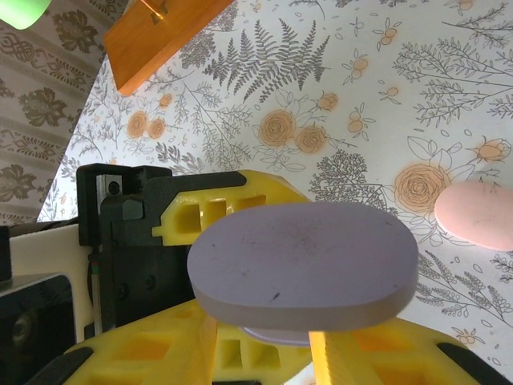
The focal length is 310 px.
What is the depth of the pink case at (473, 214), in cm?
21.0
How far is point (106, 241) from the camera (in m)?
0.124
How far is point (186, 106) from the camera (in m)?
0.392
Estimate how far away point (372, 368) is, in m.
0.056
